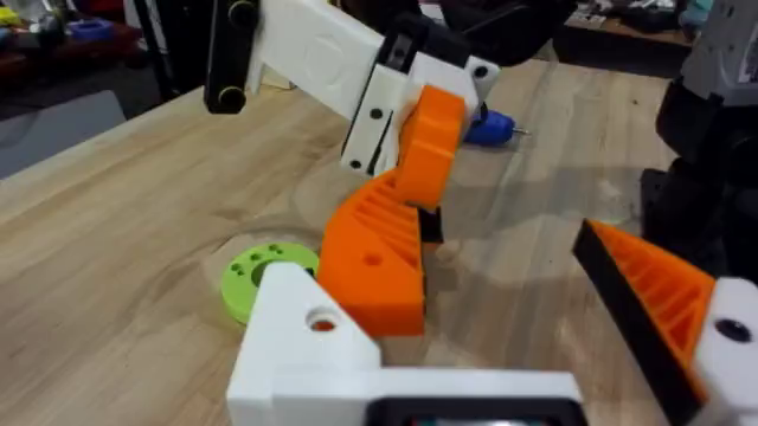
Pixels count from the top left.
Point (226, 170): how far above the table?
about 0.0 centimeters
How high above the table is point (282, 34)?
about 20.9 centimeters
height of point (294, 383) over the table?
about 19.5 centimeters
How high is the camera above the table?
about 28.9 centimeters
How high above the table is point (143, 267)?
about 0.0 centimeters
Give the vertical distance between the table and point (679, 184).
about 6.7 centimeters
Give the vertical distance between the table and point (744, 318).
about 21.6 centimeters
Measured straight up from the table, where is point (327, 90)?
about 18.1 centimeters
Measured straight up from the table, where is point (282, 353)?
about 19.3 centimeters
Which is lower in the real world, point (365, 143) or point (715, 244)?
point (715, 244)
